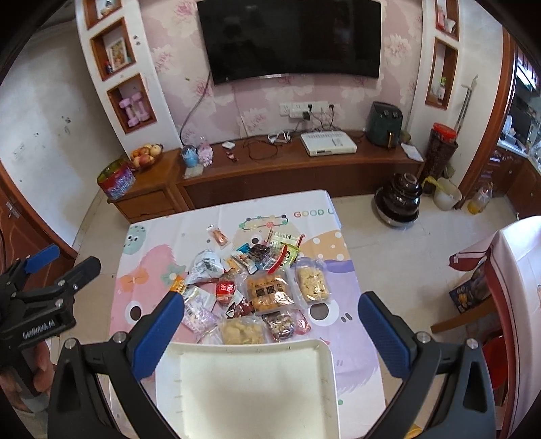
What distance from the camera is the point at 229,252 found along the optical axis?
50.5cm

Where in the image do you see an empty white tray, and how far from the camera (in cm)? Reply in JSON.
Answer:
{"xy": [250, 388], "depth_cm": 31.5}

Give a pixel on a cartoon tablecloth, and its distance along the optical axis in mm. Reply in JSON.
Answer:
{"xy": [352, 297], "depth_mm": 406}

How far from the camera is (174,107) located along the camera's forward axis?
1.107 metres

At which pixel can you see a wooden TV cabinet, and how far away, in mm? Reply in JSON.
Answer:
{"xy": [287, 169], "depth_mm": 1185}

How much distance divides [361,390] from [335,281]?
0.827 ft

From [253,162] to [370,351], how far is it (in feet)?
3.750

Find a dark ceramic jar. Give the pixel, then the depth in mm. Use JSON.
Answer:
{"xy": [402, 199], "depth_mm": 1108}

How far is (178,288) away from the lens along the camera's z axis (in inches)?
17.22

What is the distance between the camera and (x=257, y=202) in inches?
23.30

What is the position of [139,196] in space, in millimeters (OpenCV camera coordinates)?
(-800, -217, 1056)

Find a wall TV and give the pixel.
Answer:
[291,41]

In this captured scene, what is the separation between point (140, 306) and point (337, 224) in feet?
1.842

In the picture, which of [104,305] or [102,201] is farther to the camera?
[102,201]

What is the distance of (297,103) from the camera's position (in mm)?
1197

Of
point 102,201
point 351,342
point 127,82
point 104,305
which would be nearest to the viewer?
point 351,342

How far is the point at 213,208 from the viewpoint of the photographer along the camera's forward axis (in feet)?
1.958

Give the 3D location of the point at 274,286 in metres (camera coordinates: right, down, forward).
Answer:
(0.005, 0.106, 0.395)

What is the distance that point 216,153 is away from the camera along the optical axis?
1311 mm

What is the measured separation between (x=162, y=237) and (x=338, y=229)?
1.633 ft

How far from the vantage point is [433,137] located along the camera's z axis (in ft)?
3.459

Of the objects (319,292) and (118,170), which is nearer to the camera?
(319,292)
